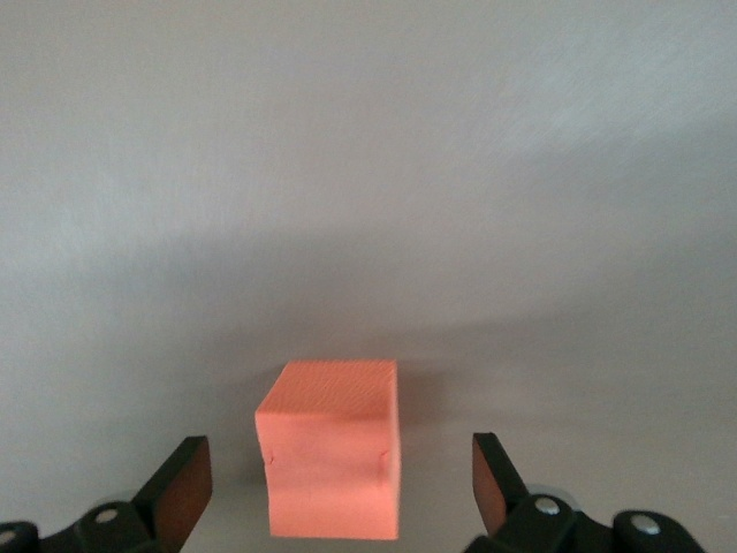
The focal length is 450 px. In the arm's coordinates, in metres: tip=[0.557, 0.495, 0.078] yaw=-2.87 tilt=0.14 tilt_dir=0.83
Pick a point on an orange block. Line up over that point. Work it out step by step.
Orange block: at (328, 415)
Where the gripper would land: (350, 415)
Error right in the picture ≈ -0.008 m
Error up in the picture ≈ 0.001 m
Picture right, in the arm's axes = (cos(yaw), sin(yaw)) = (cos(-2.87), sin(-2.87)) = (-0.963, -0.268)
Picture up, in the arm's axes = (-sin(yaw), cos(yaw)) = (0.268, -0.963)
Move = error right × picture right + error up × picture up = -0.008 × (-0.963, -0.268) + 0.001 × (0.268, -0.963) = (0.008, 0.001) m
New position = tip + move = (0.557, 0.495) + (0.008, 0.001) = (0.565, 0.496) m
Length of the move = √(0.008² + 0.001²) = 0.008 m
Lined up already (within 0.02 m)? 0.008 < 0.02, so yes
